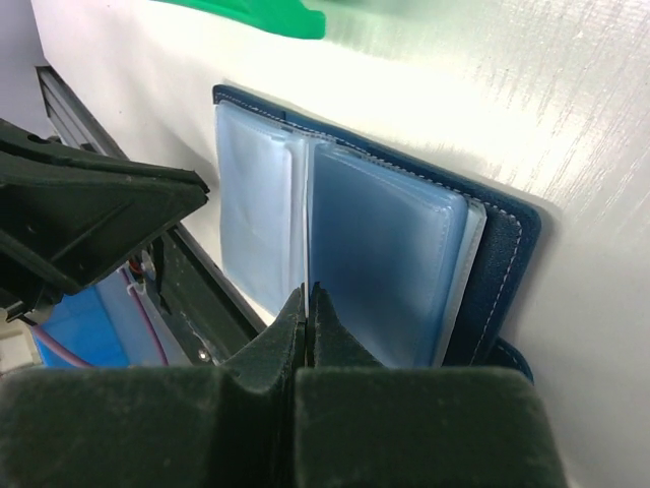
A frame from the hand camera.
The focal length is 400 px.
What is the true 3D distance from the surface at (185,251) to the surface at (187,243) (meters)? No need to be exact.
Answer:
0.01 meters.
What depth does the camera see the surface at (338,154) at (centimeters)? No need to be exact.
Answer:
13 centimeters.
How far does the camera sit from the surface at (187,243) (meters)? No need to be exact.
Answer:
0.30 meters.
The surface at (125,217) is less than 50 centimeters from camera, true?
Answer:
Yes.
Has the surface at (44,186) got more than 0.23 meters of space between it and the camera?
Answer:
No.
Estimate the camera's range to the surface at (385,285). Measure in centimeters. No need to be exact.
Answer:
13 centimeters.
